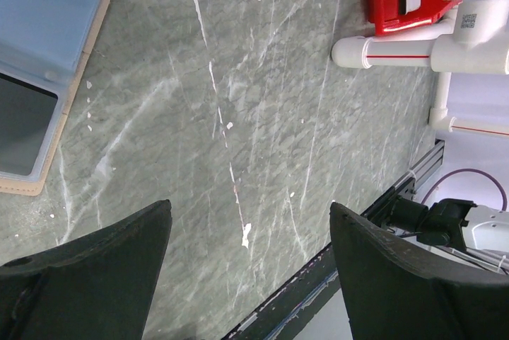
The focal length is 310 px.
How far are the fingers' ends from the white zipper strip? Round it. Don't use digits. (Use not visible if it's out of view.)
not visible
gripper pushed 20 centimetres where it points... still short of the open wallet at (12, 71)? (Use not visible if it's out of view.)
Nope
